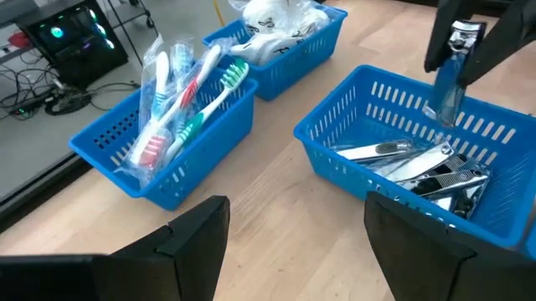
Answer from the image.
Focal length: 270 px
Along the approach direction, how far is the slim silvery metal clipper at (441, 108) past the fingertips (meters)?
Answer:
0.071 m
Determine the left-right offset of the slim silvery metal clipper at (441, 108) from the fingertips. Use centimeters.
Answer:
Right 9.7 cm
